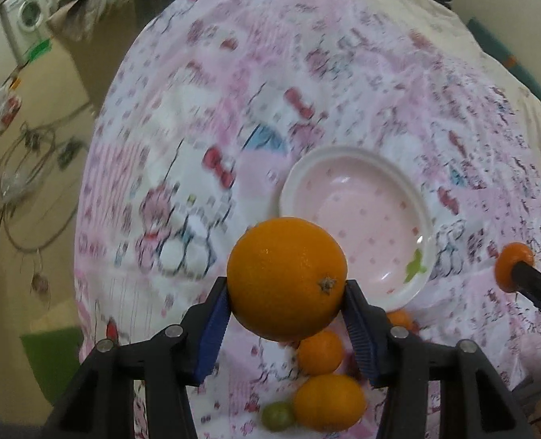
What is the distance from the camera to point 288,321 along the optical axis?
0.099 metres

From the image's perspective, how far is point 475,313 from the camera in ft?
0.771

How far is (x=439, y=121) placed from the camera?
36.8 cm

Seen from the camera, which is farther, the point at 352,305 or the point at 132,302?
the point at 132,302

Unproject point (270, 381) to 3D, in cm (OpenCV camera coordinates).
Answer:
(-0.2, 14.6, 18.8)

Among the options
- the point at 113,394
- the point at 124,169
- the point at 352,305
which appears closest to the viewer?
the point at 113,394

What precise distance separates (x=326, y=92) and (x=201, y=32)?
0.753 ft

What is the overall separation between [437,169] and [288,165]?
24.8 cm

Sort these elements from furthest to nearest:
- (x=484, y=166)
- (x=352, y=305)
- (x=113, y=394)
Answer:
(x=484, y=166) → (x=352, y=305) → (x=113, y=394)

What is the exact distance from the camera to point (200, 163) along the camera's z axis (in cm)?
23.1

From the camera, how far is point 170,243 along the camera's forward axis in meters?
0.207

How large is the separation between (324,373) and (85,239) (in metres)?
0.294

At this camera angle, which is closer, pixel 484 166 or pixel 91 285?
pixel 91 285

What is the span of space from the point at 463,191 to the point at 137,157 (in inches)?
18.68

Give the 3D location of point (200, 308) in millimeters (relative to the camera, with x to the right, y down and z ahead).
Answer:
(-28, 35, 91)

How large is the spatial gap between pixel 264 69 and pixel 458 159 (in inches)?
14.57

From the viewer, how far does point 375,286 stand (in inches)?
9.51

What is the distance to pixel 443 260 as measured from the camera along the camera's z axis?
0.262 meters

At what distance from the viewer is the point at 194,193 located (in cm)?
22.2

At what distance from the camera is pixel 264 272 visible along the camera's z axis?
3.97 inches

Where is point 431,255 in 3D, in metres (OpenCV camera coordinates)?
(0.191, 0.043, 0.247)

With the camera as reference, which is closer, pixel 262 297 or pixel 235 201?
pixel 262 297

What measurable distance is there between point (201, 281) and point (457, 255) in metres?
0.323
